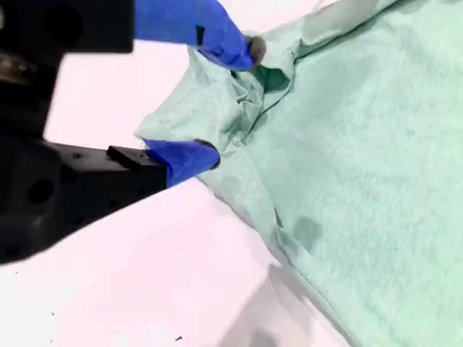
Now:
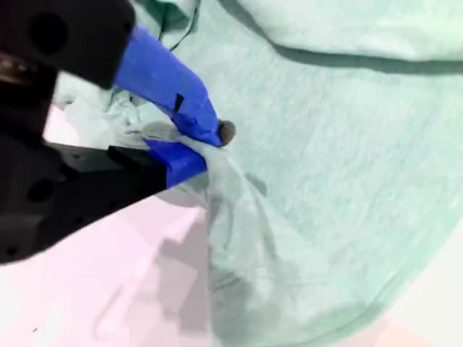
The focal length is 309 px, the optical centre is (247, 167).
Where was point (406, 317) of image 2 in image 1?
out of view
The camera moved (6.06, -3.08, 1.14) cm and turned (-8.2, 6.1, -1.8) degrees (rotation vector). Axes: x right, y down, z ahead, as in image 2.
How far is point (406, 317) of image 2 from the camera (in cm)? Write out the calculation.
In image 1: out of view, so can't triangulate
Depth ≈ 10.4 cm
